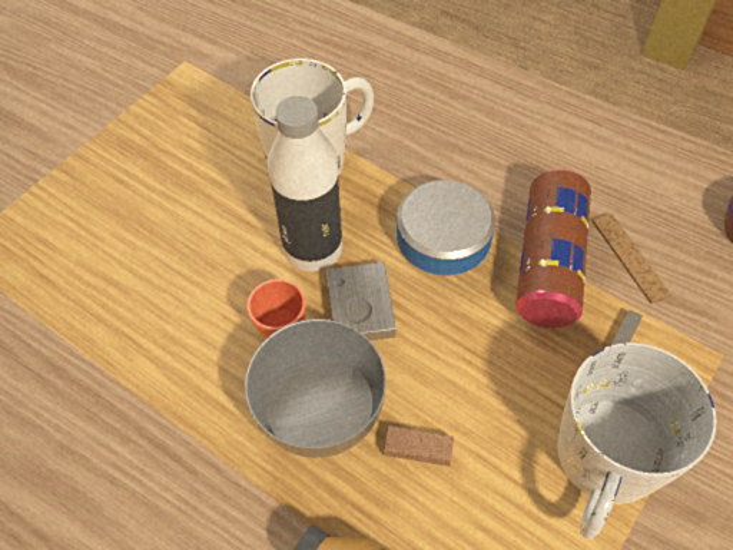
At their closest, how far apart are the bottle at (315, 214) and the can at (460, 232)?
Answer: Approx. 1.9 inches.
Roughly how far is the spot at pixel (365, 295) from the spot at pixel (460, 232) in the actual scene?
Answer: Approx. 3.8 inches.
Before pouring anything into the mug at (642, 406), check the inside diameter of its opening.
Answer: Approx. 3.6 inches.
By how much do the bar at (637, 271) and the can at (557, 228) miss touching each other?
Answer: Approx. 0.6 inches.
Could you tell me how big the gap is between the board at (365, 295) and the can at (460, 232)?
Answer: Approx. 0.8 inches.
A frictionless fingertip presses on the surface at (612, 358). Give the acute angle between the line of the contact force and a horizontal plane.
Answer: Approx. 3 degrees.
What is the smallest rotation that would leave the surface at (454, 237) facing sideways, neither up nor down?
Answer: Approx. 90 degrees.
